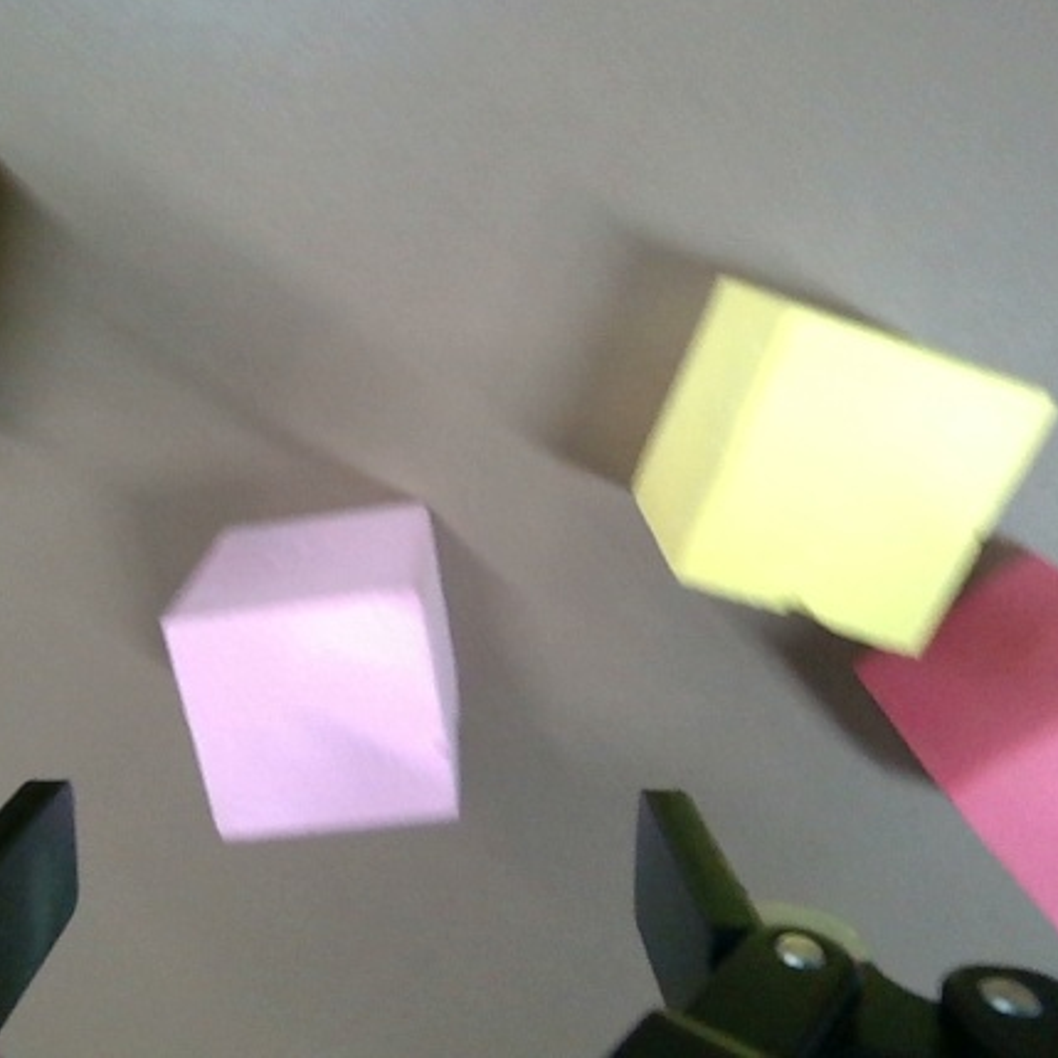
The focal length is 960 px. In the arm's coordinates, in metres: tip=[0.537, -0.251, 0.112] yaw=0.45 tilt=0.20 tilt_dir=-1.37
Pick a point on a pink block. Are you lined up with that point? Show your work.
Pink block: at (307, 627)
Where the gripper would land: (383, 681)
Gap right in the picture ≈ -0.017 m
Gap up in the picture ≈ 0.014 m
Picture right, in the arm's axes = (cos(yaw), sin(yaw)) = (cos(0.45), sin(0.45)) = (0.900, 0.435)
Picture up, in the arm's axes = (-sin(yaw), cos(yaw)) = (-0.435, 0.900)
Move = gap right × picture right + gap up × picture up = -0.017 × (0.900, 0.435) + 0.014 × (-0.435, 0.900) = (-0.021, 0.005) m
New position = tip + move = (0.537, -0.251) + (-0.021, 0.005) = (0.516, -0.246) m
Length of the move = √((-0.021)² + 0.005²) = 0.022 m
Lined up (within 0.02 m)? 0.022 ≥ 0.02, so no
